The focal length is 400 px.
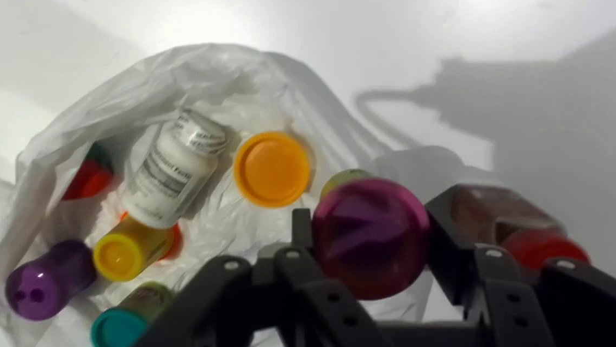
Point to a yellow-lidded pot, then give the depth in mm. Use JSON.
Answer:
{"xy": [119, 256], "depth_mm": 285}

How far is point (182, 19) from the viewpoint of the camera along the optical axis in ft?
0.967

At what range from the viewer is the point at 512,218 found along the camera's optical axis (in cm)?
24.1

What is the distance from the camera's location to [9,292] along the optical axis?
28.8 cm

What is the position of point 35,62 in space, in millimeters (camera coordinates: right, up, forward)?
(-214, 87, 309)

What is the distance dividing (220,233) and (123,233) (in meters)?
0.075

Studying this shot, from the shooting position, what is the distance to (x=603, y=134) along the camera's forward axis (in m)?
0.296

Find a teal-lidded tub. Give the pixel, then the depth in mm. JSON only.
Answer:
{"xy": [117, 334], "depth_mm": 303}

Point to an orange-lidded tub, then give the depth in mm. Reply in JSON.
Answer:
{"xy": [272, 169], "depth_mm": 266}

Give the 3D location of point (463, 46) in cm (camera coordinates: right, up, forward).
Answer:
(11.0, 9.0, 28.7)

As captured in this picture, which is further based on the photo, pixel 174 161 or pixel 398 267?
pixel 174 161

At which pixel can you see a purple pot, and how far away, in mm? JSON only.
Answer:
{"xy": [50, 282], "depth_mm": 290}

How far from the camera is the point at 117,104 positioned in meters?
0.252

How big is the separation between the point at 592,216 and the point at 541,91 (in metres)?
0.107

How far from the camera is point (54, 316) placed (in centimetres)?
29.7

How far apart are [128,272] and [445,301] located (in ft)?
0.838

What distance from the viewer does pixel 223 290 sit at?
0.105 metres

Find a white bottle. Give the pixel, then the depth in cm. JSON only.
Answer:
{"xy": [173, 170], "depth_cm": 27.6}

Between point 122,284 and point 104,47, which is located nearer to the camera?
point 104,47

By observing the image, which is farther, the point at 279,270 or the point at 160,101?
the point at 160,101

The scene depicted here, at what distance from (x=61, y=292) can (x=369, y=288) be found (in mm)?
250

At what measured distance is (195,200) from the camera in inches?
12.74
